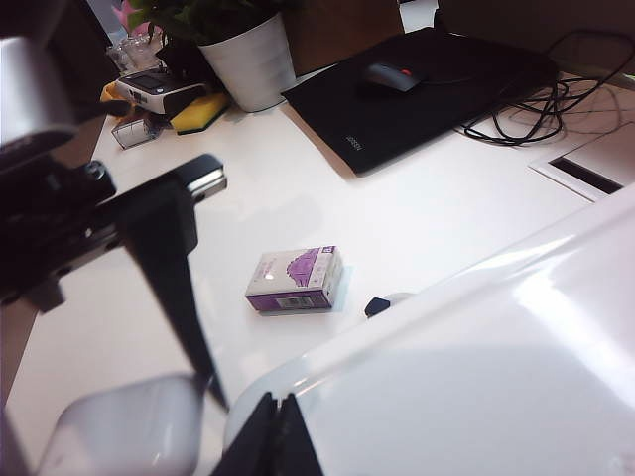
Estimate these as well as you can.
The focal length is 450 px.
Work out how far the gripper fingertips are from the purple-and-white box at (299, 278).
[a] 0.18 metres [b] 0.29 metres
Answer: [b] 0.29 metres
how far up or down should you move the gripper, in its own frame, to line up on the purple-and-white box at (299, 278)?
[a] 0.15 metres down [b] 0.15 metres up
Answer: [a] 0.15 metres down
